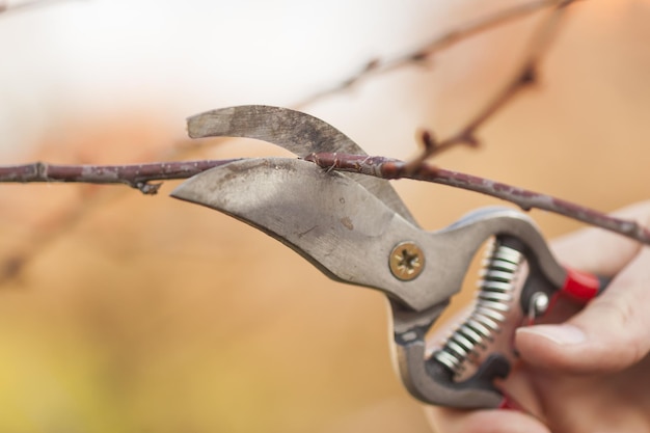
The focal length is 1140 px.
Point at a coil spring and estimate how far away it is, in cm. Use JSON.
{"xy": [484, 307], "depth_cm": 30.0}
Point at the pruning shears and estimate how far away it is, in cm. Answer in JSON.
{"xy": [389, 248], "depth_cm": 26.6}
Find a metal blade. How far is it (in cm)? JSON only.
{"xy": [317, 220], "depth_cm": 24.4}
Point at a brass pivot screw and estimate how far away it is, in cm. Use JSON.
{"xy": [406, 261], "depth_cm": 27.2}
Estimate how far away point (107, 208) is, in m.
0.39
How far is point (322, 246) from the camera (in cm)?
24.8
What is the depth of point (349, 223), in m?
0.25
